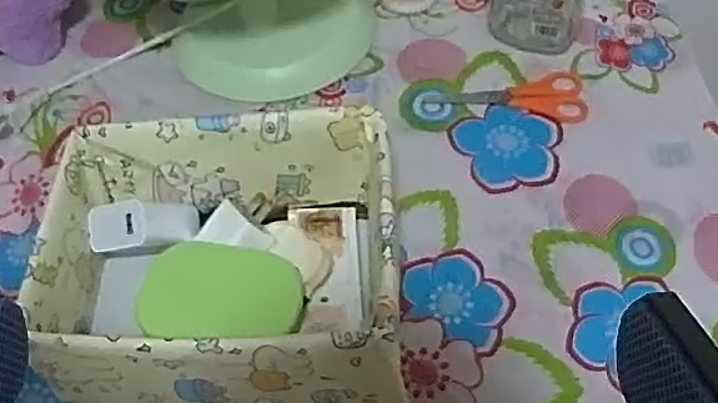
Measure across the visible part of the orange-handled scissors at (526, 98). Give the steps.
True size: about 10.0 cm
Opposite edges: (458, 98), (583, 98)
Apparent size = 583 - 458 = 125 px
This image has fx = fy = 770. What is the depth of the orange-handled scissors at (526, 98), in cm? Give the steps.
Depth = focal length * true size / apparent size = 770 * 10.0 / 125 = 61.6 cm
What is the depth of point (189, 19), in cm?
67.0
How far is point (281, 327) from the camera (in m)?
0.40
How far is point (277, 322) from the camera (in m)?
0.40
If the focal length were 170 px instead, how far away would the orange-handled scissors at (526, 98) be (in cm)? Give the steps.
Depth = focal length * true size / apparent size = 170 * 10.0 / 125 = 13.6 cm
